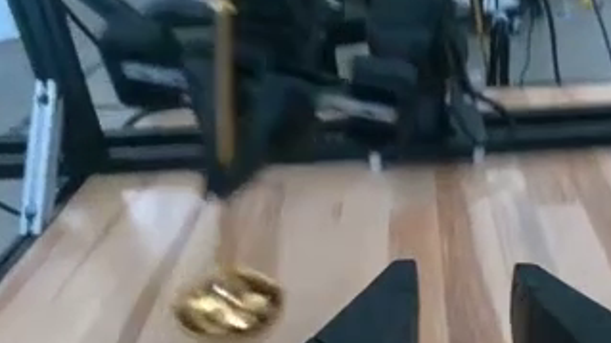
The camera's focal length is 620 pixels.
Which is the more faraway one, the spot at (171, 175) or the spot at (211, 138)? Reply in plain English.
The spot at (171, 175) is further.

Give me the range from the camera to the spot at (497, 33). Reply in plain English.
It's about 1.466 meters away.

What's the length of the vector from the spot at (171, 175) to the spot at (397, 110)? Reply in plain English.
It comes to 0.359 meters.

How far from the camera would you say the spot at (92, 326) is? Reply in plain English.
The camera is 0.485 meters from the spot at (92, 326).

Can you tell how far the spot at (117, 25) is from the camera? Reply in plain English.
Close to 0.413 meters.

